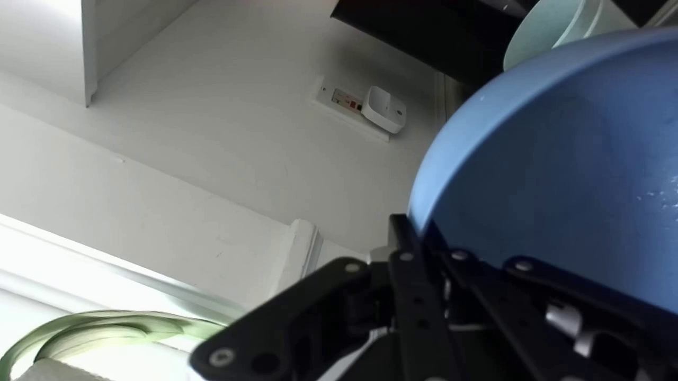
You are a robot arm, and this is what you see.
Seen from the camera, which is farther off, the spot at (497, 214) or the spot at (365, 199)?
It's the spot at (365, 199).
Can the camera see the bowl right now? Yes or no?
yes
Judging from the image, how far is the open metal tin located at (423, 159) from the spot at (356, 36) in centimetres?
No open metal tin in view, so I can't say.
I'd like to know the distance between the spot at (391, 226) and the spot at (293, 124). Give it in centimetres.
I get 32.7 cm.
